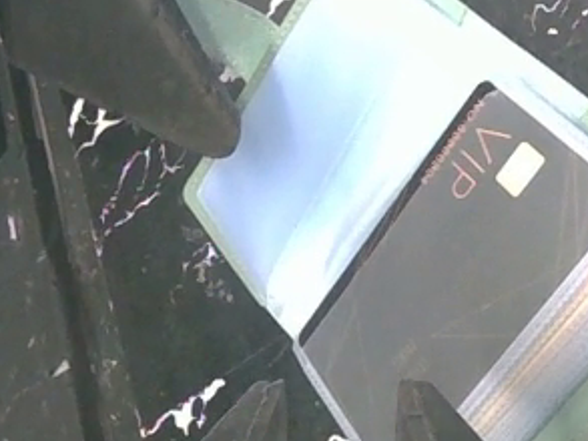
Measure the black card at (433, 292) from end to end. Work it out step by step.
Physical span ≈ 8.4 cm
Endpoints: (340, 408), (557, 140)
Span in the image = √((557 − 340)² + (408 − 140)²) = 345 px
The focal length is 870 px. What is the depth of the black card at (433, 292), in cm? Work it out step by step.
Distance from the camera = focal length × physical span / span in the image = 870 × 8.4 / 345 = 21.2 cm
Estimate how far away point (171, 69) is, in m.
0.22
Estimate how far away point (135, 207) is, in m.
0.32
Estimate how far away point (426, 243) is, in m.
0.21
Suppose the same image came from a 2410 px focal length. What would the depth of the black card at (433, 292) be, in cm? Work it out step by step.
Distance from the camera = focal length × physical span / span in the image = 2410 × 8.4 / 345 = 58.7 cm
